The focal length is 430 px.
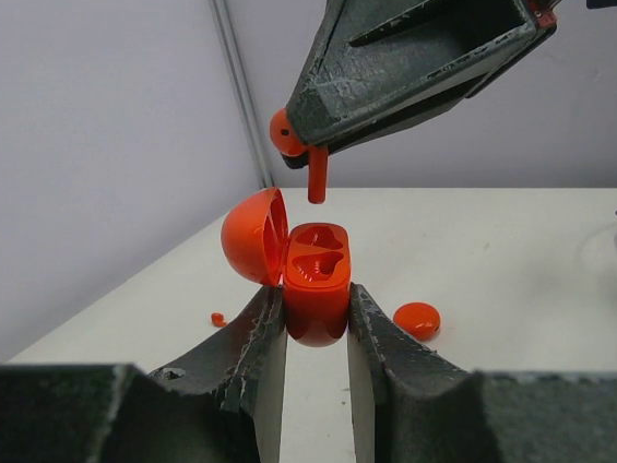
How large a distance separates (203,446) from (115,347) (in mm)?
558

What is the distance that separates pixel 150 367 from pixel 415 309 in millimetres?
310

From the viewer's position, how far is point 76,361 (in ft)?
1.765

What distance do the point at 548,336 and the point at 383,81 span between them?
0.370 meters

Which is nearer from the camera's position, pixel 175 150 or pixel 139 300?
pixel 139 300

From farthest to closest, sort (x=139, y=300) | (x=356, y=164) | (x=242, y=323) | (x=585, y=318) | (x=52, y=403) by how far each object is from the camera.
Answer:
(x=356, y=164) → (x=139, y=300) → (x=585, y=318) → (x=242, y=323) → (x=52, y=403)

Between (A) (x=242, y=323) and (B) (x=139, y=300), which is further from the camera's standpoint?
(B) (x=139, y=300)

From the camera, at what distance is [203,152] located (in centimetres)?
88.0

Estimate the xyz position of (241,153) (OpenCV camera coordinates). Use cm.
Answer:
(-14.9, -17.5, 97.2)

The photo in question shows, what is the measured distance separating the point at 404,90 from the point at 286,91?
0.816 metres

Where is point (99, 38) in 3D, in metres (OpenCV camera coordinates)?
(-0.331, -0.305, 0.688)

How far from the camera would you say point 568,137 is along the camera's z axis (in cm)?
67.2

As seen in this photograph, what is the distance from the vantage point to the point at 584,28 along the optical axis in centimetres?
60.2

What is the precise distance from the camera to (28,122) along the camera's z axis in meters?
0.608

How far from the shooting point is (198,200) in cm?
87.2

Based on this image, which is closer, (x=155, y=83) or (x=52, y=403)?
(x=52, y=403)

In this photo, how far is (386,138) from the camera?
832 mm

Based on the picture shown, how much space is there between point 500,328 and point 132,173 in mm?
626

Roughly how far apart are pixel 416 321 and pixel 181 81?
64.6 cm

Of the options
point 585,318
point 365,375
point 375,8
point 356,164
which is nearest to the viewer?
point 365,375

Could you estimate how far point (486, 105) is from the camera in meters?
0.715

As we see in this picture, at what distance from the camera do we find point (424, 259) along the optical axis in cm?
57.4

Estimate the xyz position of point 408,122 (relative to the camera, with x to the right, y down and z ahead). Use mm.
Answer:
(38, -41, 163)
